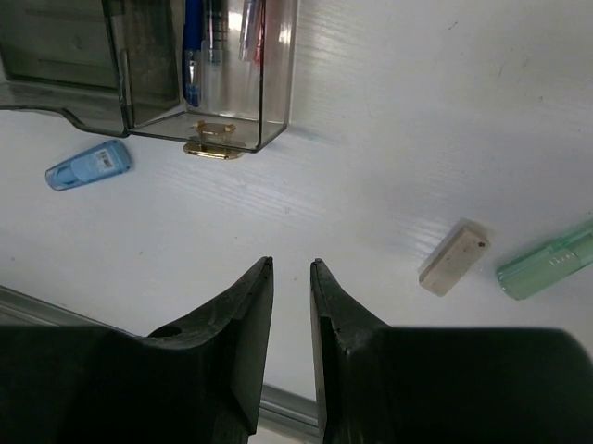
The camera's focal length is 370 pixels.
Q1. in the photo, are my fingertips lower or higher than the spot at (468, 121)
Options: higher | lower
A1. lower

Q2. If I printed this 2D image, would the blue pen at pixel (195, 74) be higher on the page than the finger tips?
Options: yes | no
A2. yes

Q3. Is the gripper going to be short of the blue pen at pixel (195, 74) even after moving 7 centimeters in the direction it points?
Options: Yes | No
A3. Yes

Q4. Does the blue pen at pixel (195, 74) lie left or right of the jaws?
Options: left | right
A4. left

